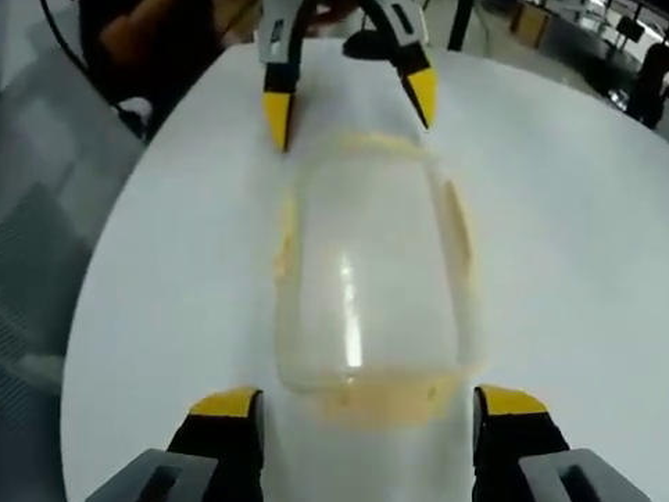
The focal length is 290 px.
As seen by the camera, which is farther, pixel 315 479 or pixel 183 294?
pixel 183 294

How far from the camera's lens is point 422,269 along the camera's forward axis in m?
0.17

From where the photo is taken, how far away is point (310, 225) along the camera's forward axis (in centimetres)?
18.9

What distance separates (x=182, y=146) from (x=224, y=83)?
12.7cm

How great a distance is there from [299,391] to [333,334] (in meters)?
0.04

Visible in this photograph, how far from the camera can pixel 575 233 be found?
18.7cm

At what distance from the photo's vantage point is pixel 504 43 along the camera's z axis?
2.71m

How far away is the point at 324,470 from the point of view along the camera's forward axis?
114 mm

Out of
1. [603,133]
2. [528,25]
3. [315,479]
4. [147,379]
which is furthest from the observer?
[528,25]

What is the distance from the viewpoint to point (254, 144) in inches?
9.25

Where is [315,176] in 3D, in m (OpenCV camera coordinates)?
(-0.014, -0.055, 0.212)

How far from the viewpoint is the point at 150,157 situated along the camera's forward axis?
0.23m

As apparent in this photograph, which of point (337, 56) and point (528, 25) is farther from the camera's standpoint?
point (528, 25)

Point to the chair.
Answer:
[0, 271]

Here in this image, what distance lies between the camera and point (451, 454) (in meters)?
0.12

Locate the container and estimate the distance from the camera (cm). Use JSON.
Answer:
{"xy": [368, 278], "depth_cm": 16.9}

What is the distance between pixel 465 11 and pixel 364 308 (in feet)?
2.40

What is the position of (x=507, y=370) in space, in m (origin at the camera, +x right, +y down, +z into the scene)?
(0.097, 0.069, 0.136)

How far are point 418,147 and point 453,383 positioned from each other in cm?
18.7
